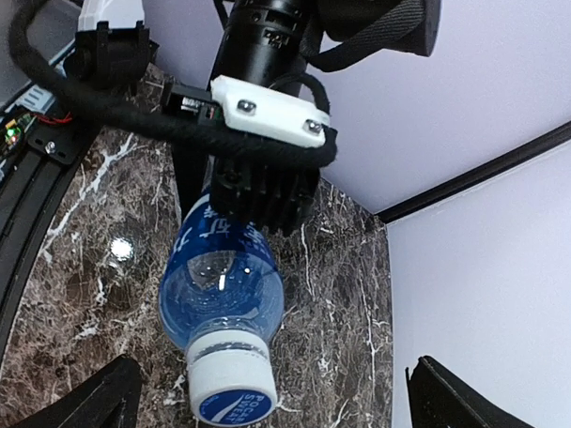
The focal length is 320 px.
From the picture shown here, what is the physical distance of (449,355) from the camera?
0.590 meters

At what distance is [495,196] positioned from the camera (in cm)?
66.5

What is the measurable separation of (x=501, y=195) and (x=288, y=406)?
25.68 inches

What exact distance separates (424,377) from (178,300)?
3.82 inches

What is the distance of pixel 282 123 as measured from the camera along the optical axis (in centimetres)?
10.7

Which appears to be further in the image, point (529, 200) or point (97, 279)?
point (529, 200)

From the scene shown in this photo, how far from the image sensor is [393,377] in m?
0.655

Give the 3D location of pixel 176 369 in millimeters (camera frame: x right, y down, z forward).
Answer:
(-129, 186, 338)

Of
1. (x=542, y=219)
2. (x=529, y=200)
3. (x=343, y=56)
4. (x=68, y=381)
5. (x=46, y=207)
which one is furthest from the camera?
(x=529, y=200)

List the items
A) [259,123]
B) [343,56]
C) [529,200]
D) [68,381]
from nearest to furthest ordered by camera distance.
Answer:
[259,123] → [343,56] → [68,381] → [529,200]

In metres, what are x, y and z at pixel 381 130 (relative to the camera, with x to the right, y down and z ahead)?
(0.205, -0.176, 0.648)

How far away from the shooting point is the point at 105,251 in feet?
1.091

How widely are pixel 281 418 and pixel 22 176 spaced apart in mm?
470

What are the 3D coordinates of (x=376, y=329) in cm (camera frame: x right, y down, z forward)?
(19.6, 24.9, 64.5)

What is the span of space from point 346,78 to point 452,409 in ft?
1.873

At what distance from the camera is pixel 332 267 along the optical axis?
61.9 centimetres

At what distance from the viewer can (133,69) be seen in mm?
302

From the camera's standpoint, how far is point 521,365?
46.1 cm

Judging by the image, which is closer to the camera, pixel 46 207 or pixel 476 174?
pixel 46 207

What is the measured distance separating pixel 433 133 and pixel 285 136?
64.3cm

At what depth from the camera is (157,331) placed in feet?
1.118

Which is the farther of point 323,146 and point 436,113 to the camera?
point 436,113

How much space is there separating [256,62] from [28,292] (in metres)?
0.312
